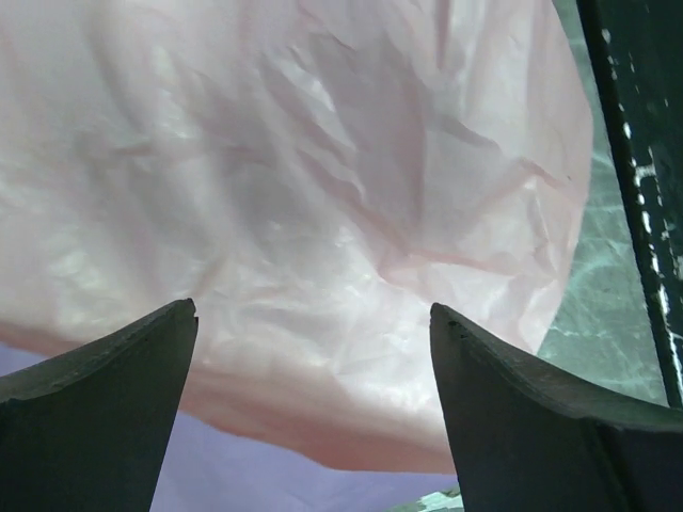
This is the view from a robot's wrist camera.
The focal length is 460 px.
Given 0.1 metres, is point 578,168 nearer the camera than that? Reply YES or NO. NO
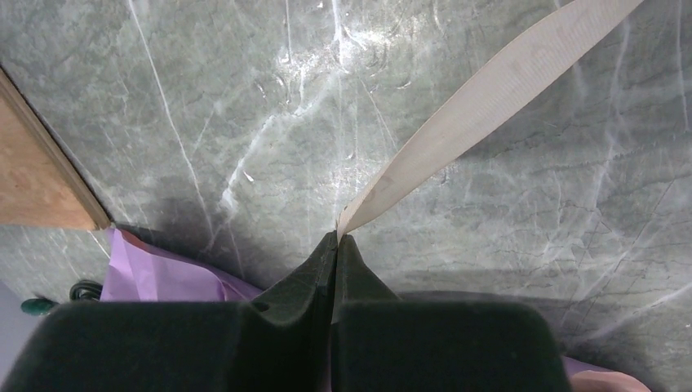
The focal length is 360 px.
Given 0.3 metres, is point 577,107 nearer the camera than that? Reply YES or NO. YES
